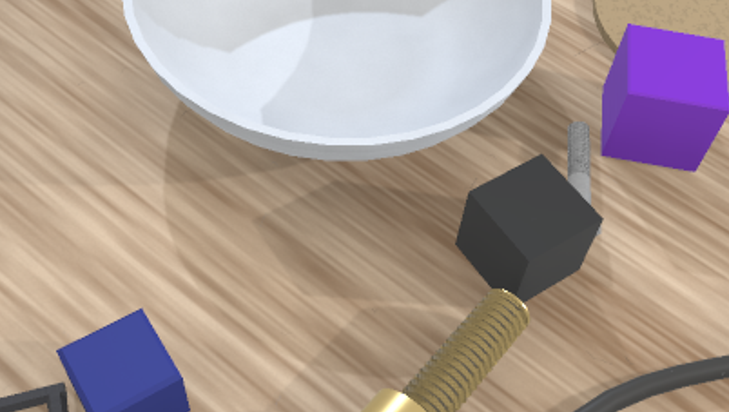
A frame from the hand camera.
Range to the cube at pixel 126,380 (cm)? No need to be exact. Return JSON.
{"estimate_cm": 24}
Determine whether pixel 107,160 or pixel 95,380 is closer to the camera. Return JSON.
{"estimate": "pixel 95,380"}
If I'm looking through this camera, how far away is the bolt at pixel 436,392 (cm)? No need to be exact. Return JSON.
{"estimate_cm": 25}
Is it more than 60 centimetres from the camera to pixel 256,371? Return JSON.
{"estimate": false}
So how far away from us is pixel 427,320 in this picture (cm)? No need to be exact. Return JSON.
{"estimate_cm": 29}
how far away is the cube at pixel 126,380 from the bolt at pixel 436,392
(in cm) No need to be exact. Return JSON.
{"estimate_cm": 8}
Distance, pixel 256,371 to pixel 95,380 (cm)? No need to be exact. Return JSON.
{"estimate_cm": 5}
